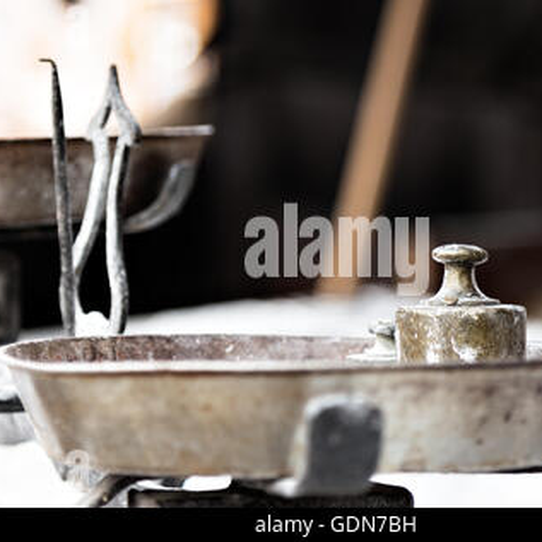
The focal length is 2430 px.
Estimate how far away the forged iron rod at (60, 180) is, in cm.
106.5
